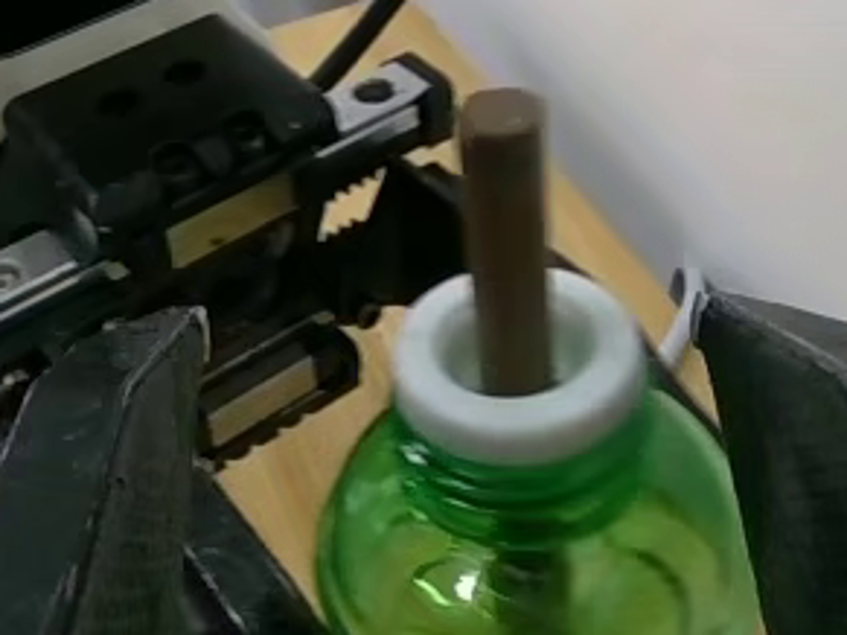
The estimate for the length of the brown wick located at (x=504, y=237) is 2.7 cm.
The camera sees the brown wick located at (x=504, y=237) at a depth of 9.7 cm.
